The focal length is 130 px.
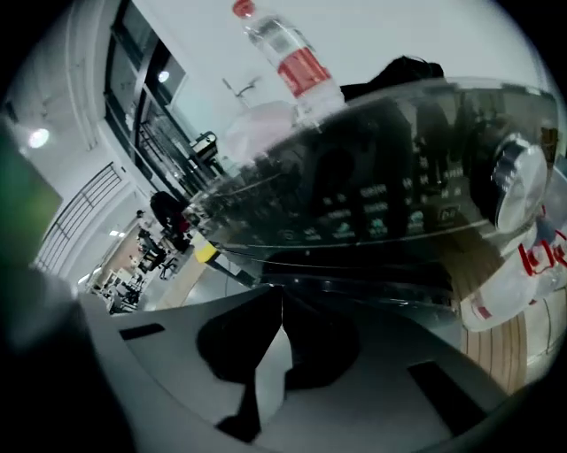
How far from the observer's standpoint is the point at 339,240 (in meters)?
0.121

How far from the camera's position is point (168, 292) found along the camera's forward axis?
1852 mm

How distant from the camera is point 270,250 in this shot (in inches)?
7.85

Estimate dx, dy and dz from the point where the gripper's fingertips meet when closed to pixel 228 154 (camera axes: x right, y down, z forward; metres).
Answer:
(-0.115, -0.205, 0.159)

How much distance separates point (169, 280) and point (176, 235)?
1.134 meters

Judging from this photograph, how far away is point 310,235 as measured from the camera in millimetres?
133

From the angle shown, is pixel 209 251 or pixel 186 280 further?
pixel 186 280

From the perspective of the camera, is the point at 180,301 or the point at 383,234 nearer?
the point at 383,234

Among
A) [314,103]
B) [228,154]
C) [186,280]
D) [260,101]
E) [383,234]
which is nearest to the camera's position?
[383,234]

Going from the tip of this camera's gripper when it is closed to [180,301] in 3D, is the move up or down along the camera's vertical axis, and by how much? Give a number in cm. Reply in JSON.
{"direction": "down", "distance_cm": 106.1}

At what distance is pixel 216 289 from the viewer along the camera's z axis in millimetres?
1304

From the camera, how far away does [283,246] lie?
171 millimetres

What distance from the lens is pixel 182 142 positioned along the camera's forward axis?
1329 mm

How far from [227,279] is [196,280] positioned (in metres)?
0.748

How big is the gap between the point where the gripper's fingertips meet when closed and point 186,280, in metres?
2.490

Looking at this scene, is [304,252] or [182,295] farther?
[182,295]

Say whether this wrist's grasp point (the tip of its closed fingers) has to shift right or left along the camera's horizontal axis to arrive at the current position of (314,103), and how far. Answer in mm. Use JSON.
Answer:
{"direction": "right", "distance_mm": 45}

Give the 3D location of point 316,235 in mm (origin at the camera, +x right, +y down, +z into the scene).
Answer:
(32, 12, 129)

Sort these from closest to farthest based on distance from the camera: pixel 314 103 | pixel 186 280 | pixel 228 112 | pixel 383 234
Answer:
pixel 383 234, pixel 314 103, pixel 228 112, pixel 186 280

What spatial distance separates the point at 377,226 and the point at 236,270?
1008 millimetres

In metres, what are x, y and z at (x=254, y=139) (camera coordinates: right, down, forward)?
(-0.057, -0.165, 0.237)

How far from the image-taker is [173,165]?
177.6 cm

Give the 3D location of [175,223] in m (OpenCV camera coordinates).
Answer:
(-2.285, 0.003, 2.414)

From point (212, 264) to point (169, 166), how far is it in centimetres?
216.2

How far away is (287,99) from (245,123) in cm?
58.0

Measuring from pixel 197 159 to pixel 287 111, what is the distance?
2.575 ft

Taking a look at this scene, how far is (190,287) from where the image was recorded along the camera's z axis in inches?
63.86
